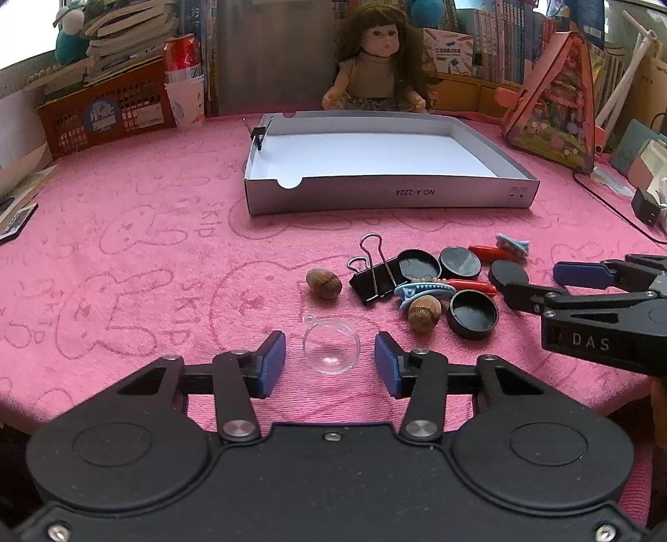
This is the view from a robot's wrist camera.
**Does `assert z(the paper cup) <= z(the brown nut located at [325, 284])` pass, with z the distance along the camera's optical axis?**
no

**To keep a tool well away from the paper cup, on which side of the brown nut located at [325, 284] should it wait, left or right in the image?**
right

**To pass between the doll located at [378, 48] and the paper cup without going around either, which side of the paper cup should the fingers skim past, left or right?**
right

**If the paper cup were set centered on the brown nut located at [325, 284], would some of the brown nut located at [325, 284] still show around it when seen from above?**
no

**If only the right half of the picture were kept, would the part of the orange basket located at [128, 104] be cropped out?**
yes

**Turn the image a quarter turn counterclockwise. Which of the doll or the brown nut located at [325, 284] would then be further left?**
the doll

